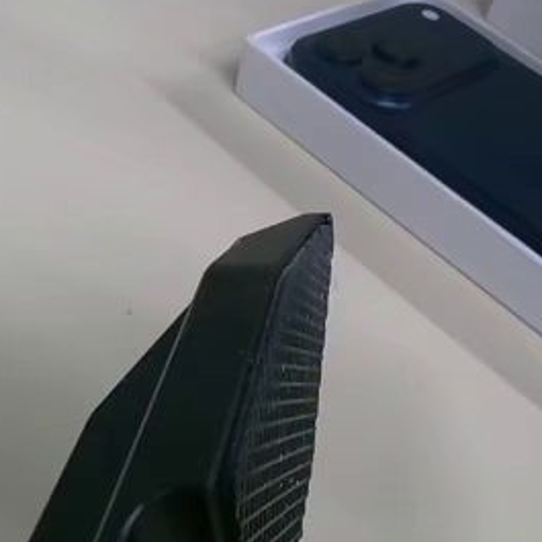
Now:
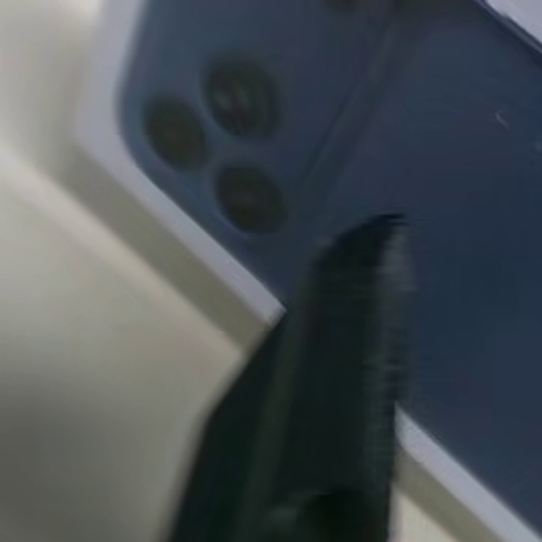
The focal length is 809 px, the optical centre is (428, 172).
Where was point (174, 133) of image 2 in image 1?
moved
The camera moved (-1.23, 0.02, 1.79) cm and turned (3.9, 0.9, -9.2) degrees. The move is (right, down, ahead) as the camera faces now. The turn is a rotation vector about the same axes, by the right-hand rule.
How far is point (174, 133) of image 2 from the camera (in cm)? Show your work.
Same point in image 1: it moved, so can't triangulate
Depth ≈ 15.5 cm
